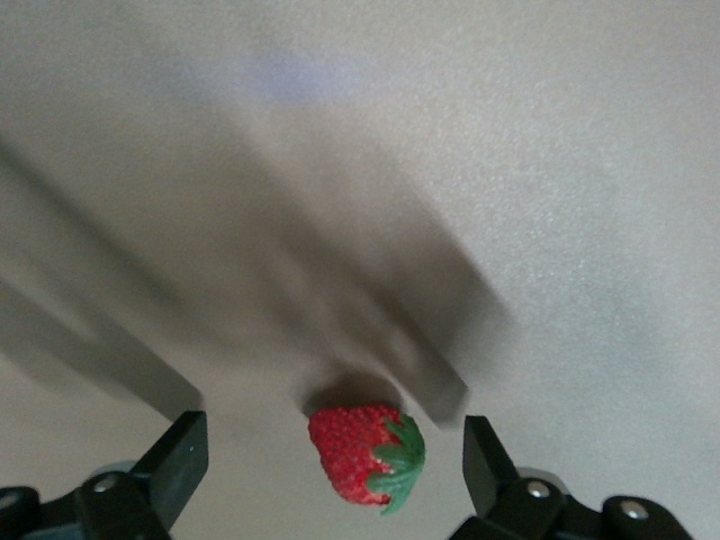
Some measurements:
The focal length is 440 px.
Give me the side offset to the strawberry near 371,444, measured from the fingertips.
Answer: 1.3 cm right
